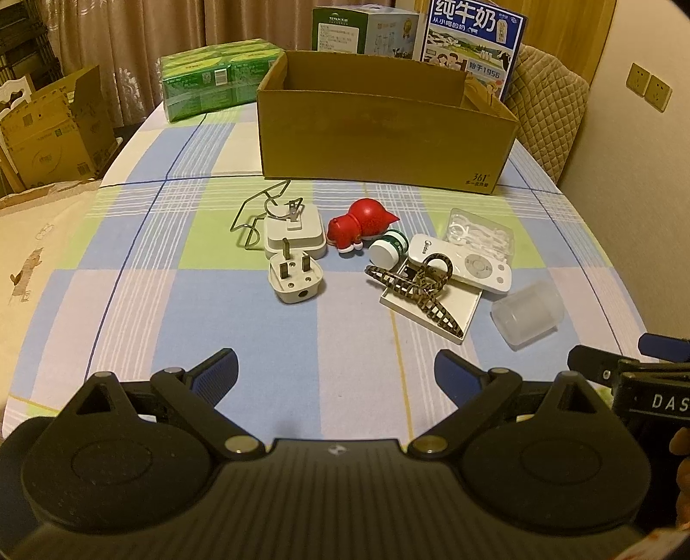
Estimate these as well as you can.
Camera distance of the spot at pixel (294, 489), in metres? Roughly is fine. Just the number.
0.05

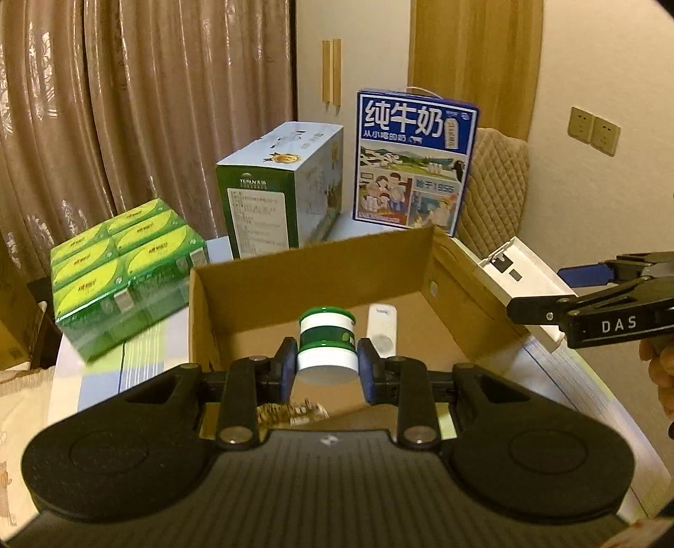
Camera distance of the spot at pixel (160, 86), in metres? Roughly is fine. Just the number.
1.02

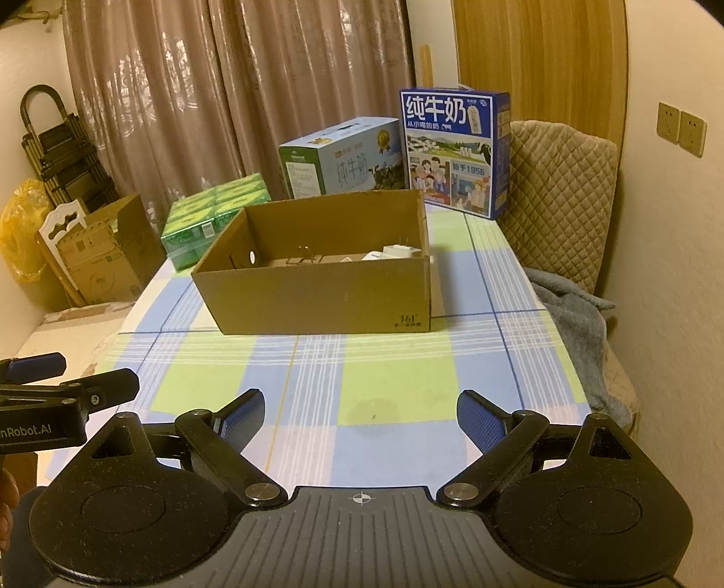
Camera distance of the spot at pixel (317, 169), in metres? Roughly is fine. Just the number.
0.61

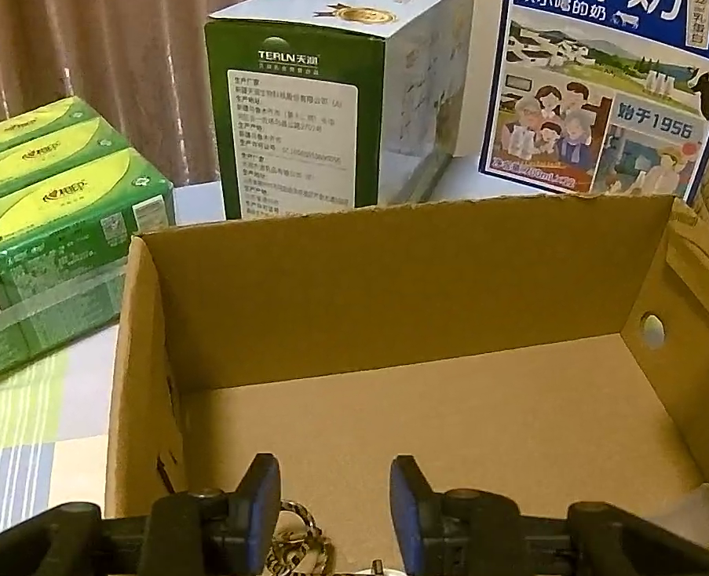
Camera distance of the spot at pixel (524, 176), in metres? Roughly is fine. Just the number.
0.58

